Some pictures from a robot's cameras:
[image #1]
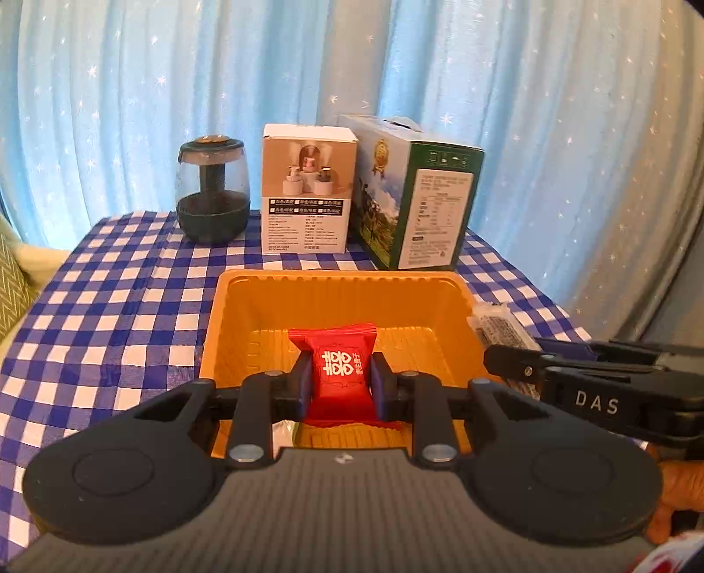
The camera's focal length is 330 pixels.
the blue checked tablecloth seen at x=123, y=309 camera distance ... 348 mm.
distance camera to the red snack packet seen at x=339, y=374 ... 137 mm.
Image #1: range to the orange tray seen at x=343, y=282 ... 348 mm.
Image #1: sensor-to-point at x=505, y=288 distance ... 487 mm.
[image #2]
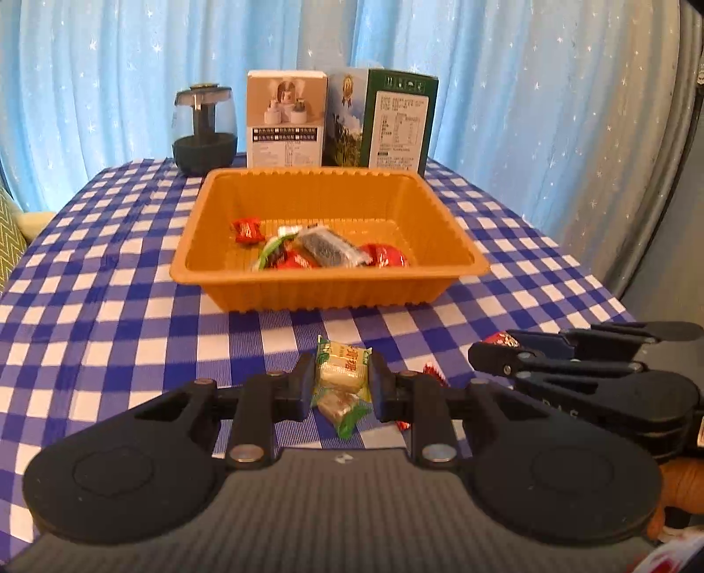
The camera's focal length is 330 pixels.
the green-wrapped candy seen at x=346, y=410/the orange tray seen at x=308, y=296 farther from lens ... The orange tray.
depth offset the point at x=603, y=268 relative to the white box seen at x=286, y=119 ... 474 mm.
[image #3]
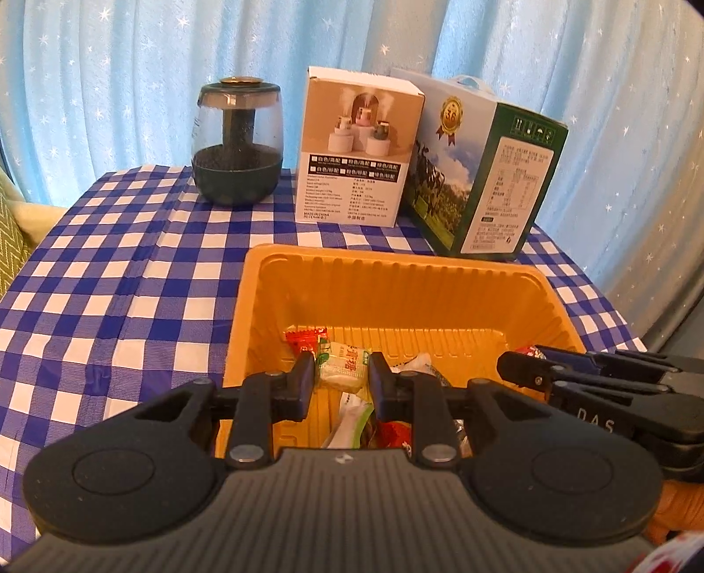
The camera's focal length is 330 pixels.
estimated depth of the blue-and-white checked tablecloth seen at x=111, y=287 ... 271 mm.
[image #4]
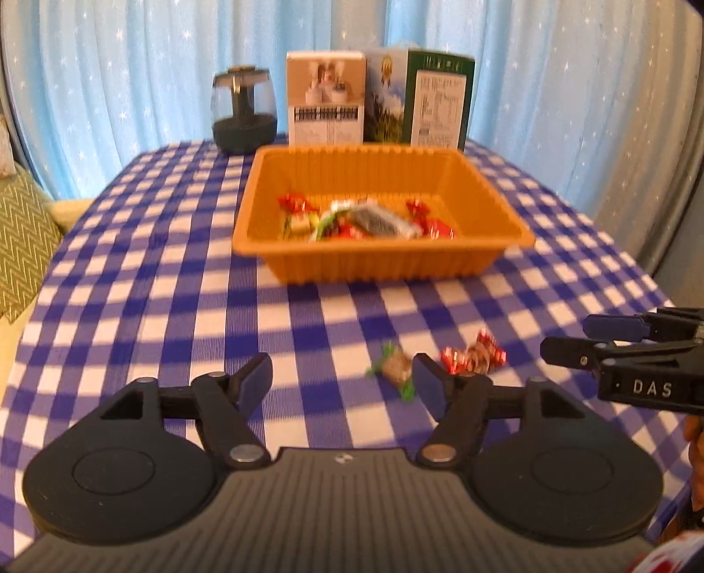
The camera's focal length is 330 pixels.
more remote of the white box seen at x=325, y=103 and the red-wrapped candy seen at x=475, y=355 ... The white box.
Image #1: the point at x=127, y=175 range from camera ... 730 mm.
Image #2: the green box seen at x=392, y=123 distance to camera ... 467 mm.
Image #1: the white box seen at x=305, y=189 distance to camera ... 457 mm.
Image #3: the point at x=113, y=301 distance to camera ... 259 mm.
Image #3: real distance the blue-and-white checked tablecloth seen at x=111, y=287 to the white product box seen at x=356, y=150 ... 309 mm.
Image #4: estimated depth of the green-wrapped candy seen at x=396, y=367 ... 224 mm.
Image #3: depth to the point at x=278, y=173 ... 421 mm.
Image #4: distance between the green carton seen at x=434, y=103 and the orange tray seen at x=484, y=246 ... 314 mm.
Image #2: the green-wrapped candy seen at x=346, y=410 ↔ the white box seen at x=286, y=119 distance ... 465 mm.
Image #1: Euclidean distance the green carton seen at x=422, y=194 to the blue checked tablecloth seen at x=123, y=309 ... 415 mm.
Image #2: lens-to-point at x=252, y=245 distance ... 368 mm.
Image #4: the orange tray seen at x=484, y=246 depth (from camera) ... 263 mm.
